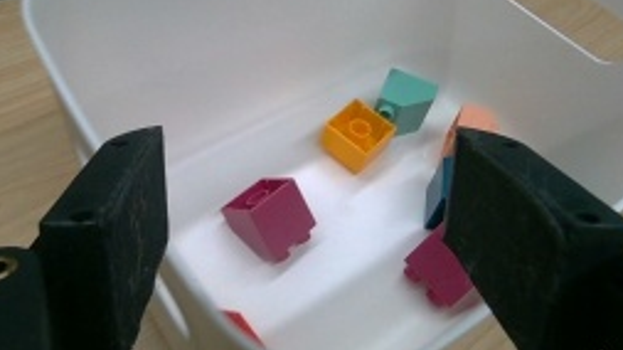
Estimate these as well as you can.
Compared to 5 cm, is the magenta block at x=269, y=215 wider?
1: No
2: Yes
1: No
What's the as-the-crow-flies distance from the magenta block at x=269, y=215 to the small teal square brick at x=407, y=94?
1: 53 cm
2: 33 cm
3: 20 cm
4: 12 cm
4: 12 cm
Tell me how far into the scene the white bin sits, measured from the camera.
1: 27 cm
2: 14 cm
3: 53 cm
1: 27 cm
